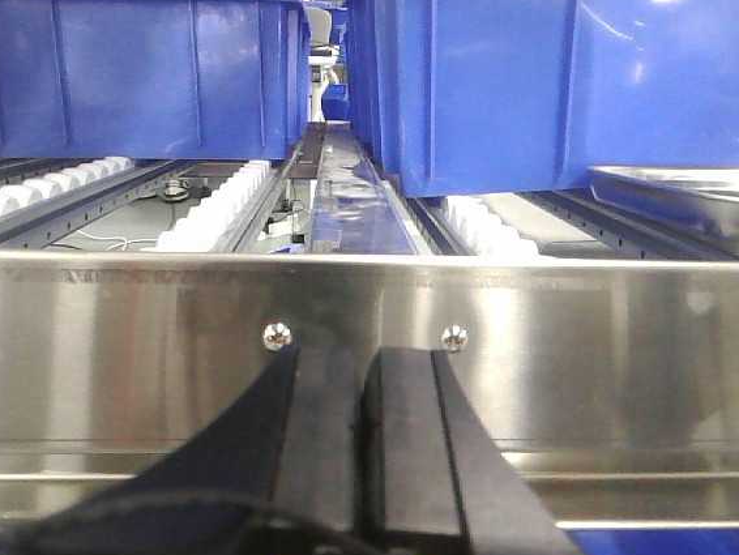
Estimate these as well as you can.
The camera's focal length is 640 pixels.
What is the distance between the camera and pixel x=521, y=48 in millimeters? Answer: 444 millimeters
Find out if pixel x=30, y=295 is farther than 500 millimeters from the camera Answer: No
What's the distance to pixel x=7, y=453 from the camera position in millimeters? Answer: 218 millimeters
Guess how far pixel x=605, y=525 is from the lens. Report lengths in millimeters. Answer: 238 millimeters
Could you check if pixel x=141, y=423 is closer to the camera than 90 millimeters? Answer: No
distance camera pixel x=282, y=63
Report lengths in millimeters. Answer: 658 millimeters
What's the camera's distance to pixel x=298, y=334 in millimeters? Answer: 216 millimeters
